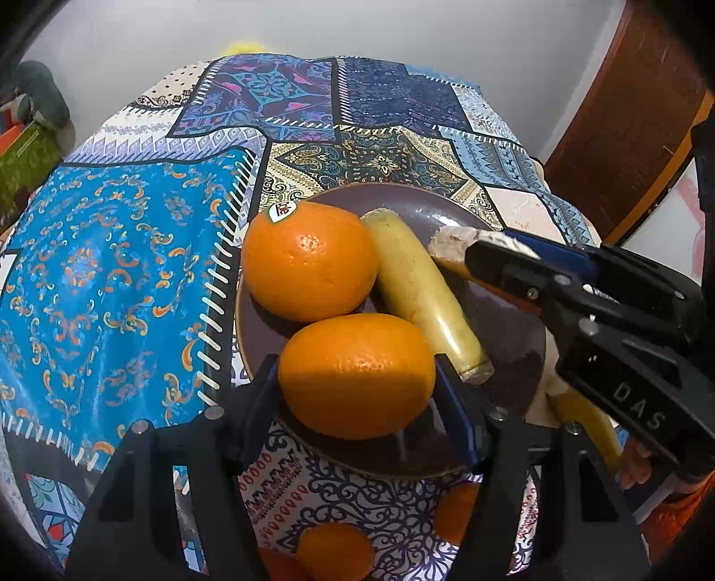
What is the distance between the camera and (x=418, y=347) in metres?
0.098

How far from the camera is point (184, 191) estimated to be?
0.601ft

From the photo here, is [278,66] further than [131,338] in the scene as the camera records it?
Yes

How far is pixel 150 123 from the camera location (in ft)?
0.669

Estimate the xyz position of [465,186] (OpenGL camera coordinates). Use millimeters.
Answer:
(118, 111, -271)

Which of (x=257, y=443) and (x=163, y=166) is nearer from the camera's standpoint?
(x=257, y=443)

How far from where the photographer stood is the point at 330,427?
9.0cm

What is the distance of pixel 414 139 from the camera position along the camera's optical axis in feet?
0.991

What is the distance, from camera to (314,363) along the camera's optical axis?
90mm

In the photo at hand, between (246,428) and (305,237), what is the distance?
7.4cm

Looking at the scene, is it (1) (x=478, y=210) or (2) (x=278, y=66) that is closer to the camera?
(1) (x=478, y=210)

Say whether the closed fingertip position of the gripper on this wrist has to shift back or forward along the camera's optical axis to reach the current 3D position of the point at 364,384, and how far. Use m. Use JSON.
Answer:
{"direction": "back", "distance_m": 0.043}

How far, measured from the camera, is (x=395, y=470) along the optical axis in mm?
108

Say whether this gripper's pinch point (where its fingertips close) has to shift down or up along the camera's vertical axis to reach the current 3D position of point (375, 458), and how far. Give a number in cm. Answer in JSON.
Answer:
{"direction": "down", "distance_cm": 4.5}

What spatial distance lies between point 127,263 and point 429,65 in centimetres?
141.3

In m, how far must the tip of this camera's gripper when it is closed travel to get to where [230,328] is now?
0.068

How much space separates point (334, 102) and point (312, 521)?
429mm

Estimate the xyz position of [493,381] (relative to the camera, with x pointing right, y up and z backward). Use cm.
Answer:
(8.0, -5.5, -14.4)

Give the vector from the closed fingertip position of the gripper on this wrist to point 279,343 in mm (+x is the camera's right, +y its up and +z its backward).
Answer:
(-39, 7, -1)

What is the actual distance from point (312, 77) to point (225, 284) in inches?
14.72

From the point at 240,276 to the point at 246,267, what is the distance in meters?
0.041

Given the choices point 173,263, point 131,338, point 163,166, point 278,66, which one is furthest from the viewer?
point 278,66

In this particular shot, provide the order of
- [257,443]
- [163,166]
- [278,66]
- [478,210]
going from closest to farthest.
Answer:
1. [257,443]
2. [163,166]
3. [478,210]
4. [278,66]

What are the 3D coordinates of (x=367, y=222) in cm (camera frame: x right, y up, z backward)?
(0.5, 3.7, -15.3)

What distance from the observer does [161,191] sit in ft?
0.563

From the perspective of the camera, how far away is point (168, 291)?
0.461ft
